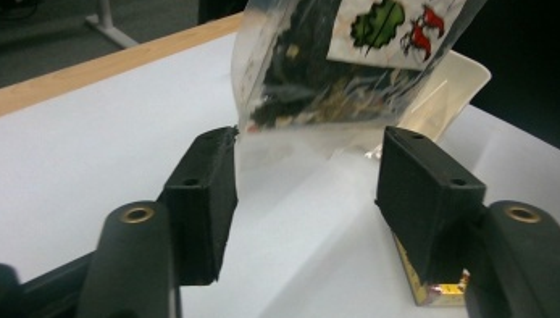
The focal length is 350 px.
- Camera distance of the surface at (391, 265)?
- 30.0 centimetres
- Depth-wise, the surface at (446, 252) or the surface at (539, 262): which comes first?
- the surface at (539, 262)
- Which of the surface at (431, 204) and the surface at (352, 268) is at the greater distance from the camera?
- the surface at (352, 268)
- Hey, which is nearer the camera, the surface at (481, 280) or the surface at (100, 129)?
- the surface at (481, 280)
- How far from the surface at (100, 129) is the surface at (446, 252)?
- 36.2 centimetres
